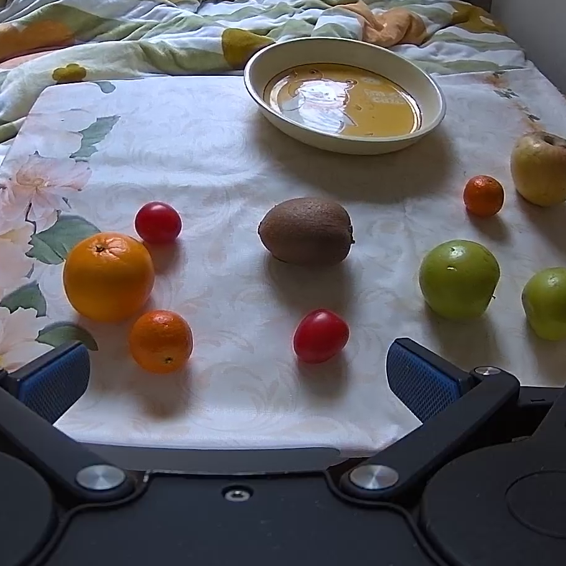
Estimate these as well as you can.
Operator: Of two statements, 'the apple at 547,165 is left of the centre' and 'the apple is right of the centre', which is false, the first or the second?
Robot: the first
Operator: Starting from the centre of the picture, which direction leads toward the small orange fruit at 107,277, left or right?
Robot: left
Operator: If someone named the wrong side of the small orange fruit at 107,277 for the apple from the camera's view, which side would a correction say: left or right?
Robot: right
Operator: If you spun the picture half a turn, which of the small orange fruit at 107,277 or the apple would sit higher in the frame?
Robot: the small orange fruit
